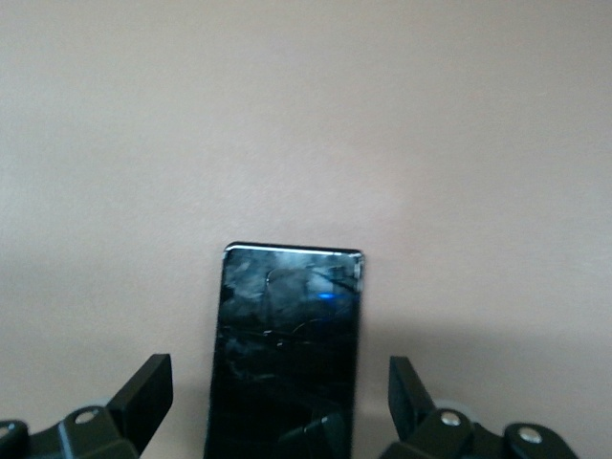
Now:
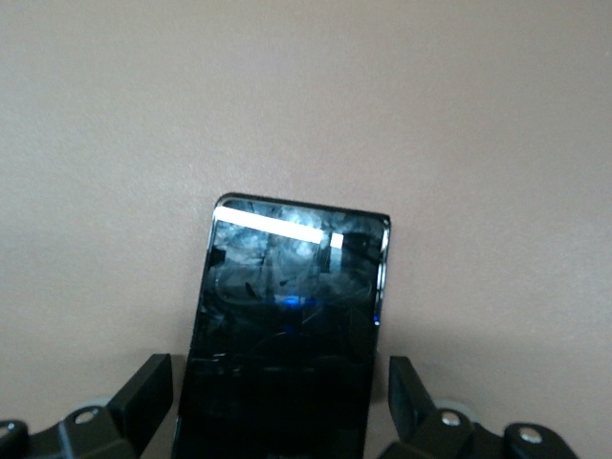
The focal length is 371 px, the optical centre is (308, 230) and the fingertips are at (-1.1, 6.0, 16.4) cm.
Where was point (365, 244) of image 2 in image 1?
[343, 275]
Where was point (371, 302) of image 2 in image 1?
[351, 321]
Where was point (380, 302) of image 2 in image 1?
[358, 320]
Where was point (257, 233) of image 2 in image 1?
[257, 273]
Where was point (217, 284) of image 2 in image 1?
[229, 315]
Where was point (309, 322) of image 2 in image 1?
[301, 340]
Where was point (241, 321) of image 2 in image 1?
[249, 343]
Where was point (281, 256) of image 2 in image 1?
[277, 290]
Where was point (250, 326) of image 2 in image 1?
[256, 346]
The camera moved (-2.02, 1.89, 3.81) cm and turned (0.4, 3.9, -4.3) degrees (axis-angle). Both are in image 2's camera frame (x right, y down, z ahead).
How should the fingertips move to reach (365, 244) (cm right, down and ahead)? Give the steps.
Same point in image 1: (343, 275)
Lens distortion: small
Without the rotation = (343, 275) rotated by (-0.4, -3.9, 4.3) degrees = (314, 279)
Disparity in x = 314 − 365 = -51 px
Pixels from centre = 314 − 308 = 6 px
Depth = (focal length × move right − pixels from centre × move ahead) ÷ disparity = (371 × (-2.02) − 6 × 3.81) ÷ (-51) = (-749.42 − 22.86) ÷ (-51) = -772.28 ÷ (-51) = 15.1 cm
Right of the camera = (x − centre x) × depth ÷ focal length = (365 − 308) × 15.1 ÷ 371 = 2.3 cm
Down from the camera = (y − centre y) × depth ÷ focal length = (244 − 230) × 15.1 ÷ 371 = 0.6 cm
Offset = (right, down, depth) − fingertips = (2.3, 0.6, 15.1) − (-1.1, 6.0, 16.4) = (3.4, -5.4, -1.3) cm
Between the fingers? no
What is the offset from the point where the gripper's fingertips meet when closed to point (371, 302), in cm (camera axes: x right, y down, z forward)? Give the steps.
Same point in image 1: (351, 321)
Lens distortion: small
Without the rotation = (351, 321) rotated by (-0.4, -3.9, 4.3) degrees = (319, 325)
Disparity in x = 319 − 371 = -52 px
Pixels from centre = 319 − 308 = 11 px
Depth = (focal length × move right − pixels from centre × move ahead) ÷ disparity = (371 × (-2.02) − 11 × 3.81) ÷ (-52) = (-749.42 − 41.91) ÷ (-52) = -791.33 ÷ (-52) = 15.2 cm
Right of the camera = (x − centre x) × depth ÷ focal length = (371 − 308) × 15.2 ÷ 371 = 2.6 cm
Down from the camera = (y − centre y) × depth ÷ focal length = (302 − 230) × 15.2 ÷ 371 = 2.9 cm
Offset = (right, down, depth) − fingertips = (2.6, 2.9, 15.2) − (-1.1, 6.0, 16.4) = (3.7, -3.1, -1.2) cm
Between the fingers? no
